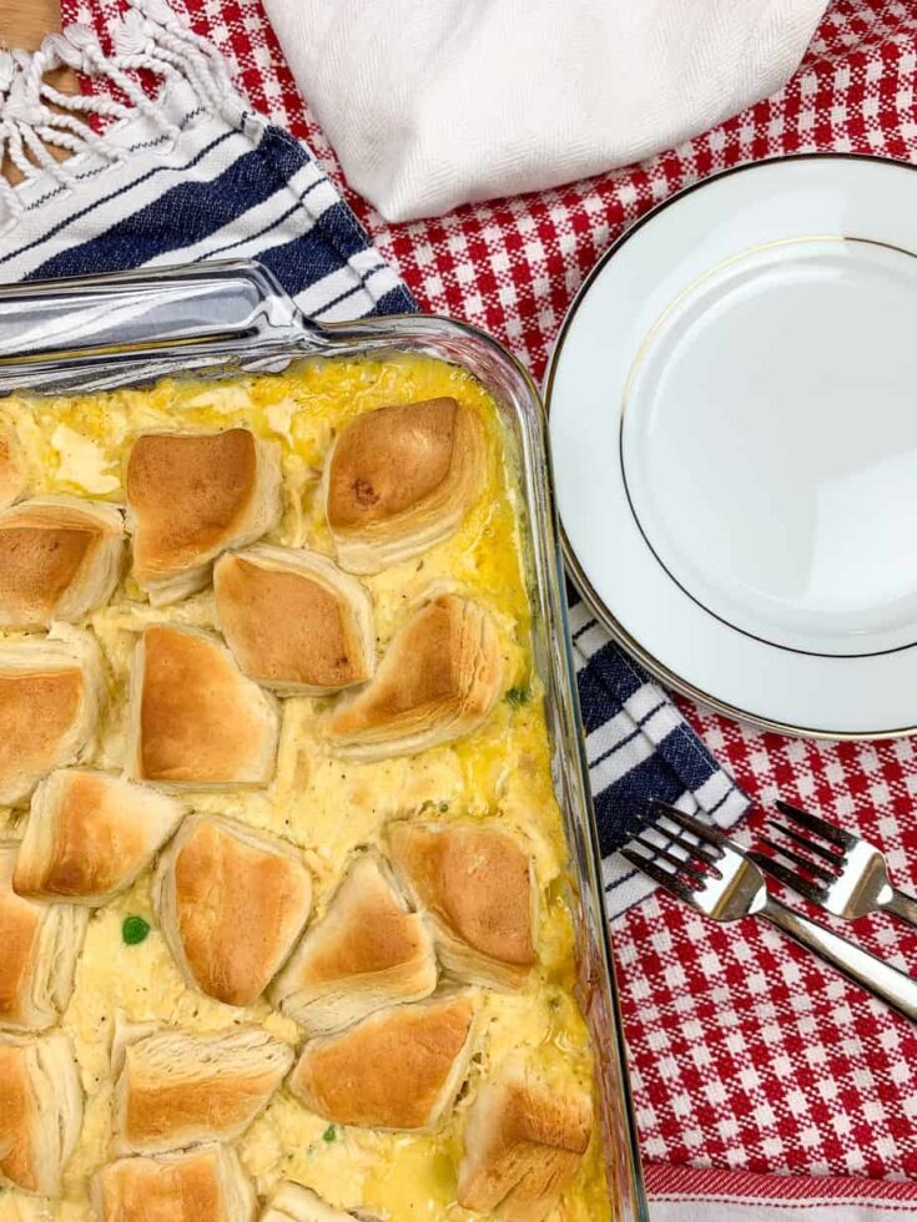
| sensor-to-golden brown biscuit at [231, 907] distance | 56.1 centimeters |
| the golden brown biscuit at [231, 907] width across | 4.9 centimeters |
